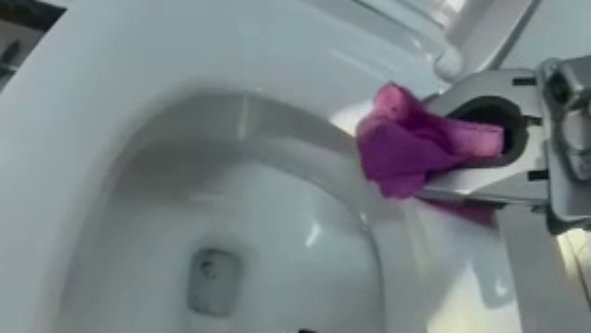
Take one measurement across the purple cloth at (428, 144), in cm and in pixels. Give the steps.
True size: about 5.8 cm
Endpoints: (408, 197), (440, 115)
Size in pixels = sqrt((440 - 408)^2 + (197 - 115)^2) = 88 px
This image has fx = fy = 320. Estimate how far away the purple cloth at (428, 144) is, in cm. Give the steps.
Depth = focal length * true size / size in pixels = 320 * 5.8 / 88 = 21.1 cm
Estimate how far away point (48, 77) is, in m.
0.154
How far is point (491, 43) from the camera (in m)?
0.328
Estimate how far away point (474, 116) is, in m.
0.218
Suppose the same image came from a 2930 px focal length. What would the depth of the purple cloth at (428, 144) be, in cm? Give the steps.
Depth = focal length * true size / size in pixels = 2930 * 5.8 / 88 = 193.1 cm
